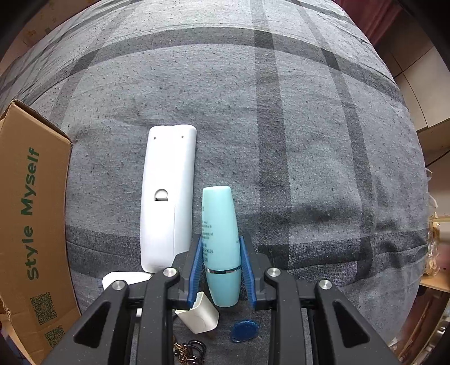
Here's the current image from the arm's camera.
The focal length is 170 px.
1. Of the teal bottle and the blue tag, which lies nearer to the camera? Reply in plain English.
Looking at the teal bottle and the blue tag, what sits nearer the lens is the teal bottle.
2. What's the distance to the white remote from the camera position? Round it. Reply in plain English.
In camera coordinates, the white remote has a depth of 0.13 meters.
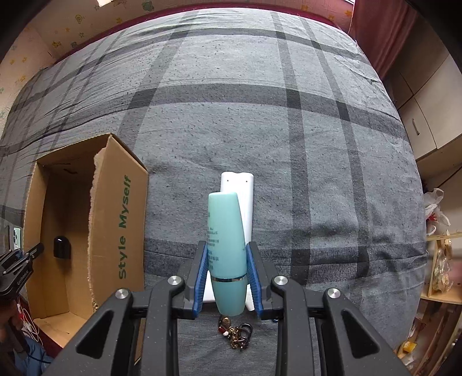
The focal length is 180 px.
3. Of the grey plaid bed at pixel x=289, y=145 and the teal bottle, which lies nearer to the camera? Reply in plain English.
Looking at the grey plaid bed and the teal bottle, what sits nearer the lens is the teal bottle.
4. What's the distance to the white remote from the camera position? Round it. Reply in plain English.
In camera coordinates, the white remote has a depth of 0.24 meters.
